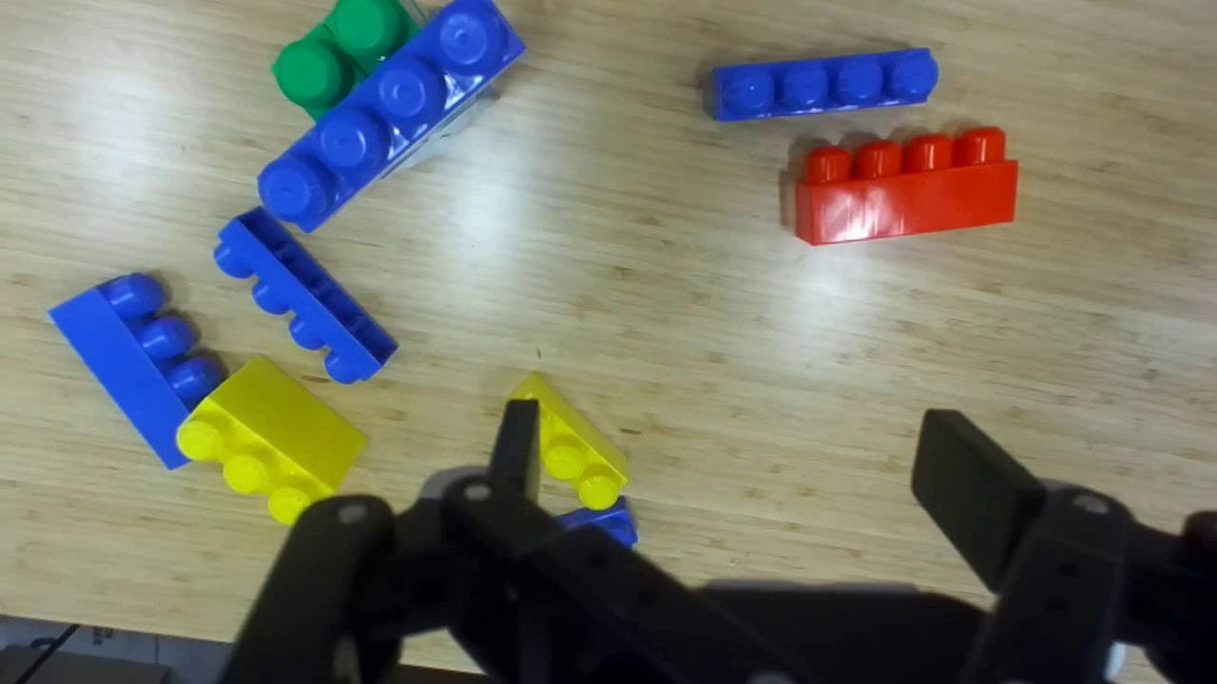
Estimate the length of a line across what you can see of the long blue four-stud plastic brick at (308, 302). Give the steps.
Actual size ≈ 12.3 cm
Edge pixels: (228, 224), (377, 370)
Size in the image = √((377 − 228)² + (370 − 224)²) = 209 px
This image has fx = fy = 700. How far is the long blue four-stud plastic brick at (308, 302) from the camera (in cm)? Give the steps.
Distance from the camera = focal length × actual size / size in the image = 700 × 12.3 / 209 = 41.2 cm
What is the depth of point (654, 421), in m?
0.508
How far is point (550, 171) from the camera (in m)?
0.446
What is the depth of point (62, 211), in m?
0.442
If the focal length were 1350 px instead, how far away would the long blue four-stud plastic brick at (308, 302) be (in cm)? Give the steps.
Distance from the camera = focal length × actual size / size in the image = 1350 × 12.3 / 209 = 79.4 cm
